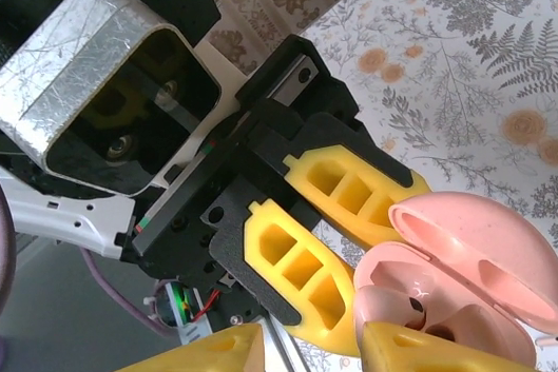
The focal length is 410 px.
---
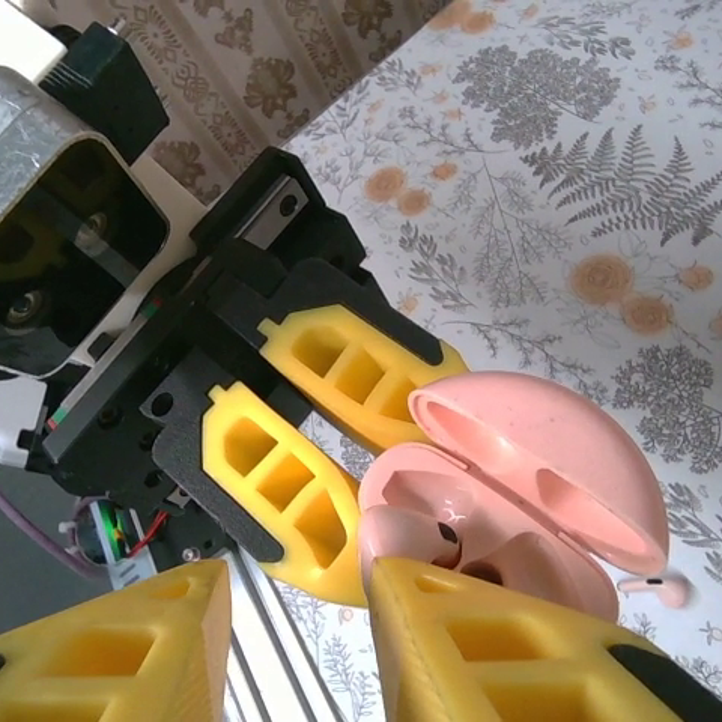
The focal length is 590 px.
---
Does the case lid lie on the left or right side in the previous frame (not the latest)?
right
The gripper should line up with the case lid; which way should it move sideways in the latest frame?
right
